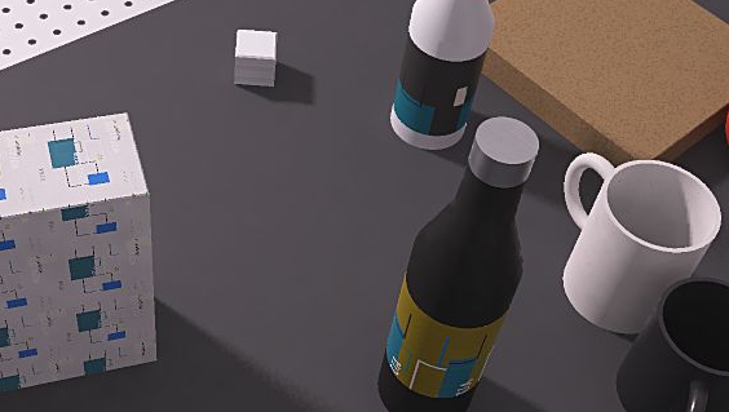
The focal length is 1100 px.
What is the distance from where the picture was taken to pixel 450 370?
0.62 meters

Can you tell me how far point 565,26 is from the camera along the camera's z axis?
2.934 ft

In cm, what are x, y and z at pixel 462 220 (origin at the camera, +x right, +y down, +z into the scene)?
(4.9, 0.7, 55.1)

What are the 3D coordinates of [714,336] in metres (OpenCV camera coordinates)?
(0.222, 0.083, 0.710)

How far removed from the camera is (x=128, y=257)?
23.37 inches

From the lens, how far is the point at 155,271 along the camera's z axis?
2.386ft

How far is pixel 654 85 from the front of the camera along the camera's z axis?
0.86 meters

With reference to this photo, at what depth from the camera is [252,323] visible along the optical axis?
2.333 feet

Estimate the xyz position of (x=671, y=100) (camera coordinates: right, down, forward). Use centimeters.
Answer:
(23.4, -8.1, 85.4)

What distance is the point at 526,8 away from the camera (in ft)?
2.96

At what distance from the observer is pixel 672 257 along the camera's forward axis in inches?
26.73

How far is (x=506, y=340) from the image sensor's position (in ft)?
2.39
